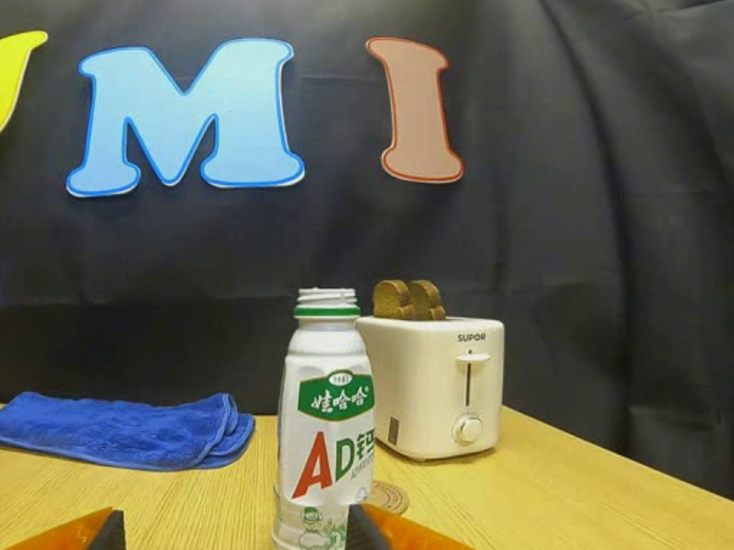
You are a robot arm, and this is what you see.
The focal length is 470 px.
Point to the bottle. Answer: (325, 438)
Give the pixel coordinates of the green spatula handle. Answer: I don't see the green spatula handle anywhere in the frame.
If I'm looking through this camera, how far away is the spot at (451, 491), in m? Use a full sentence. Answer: The image puts the spot at (451, 491) at a depth of 0.381 m.
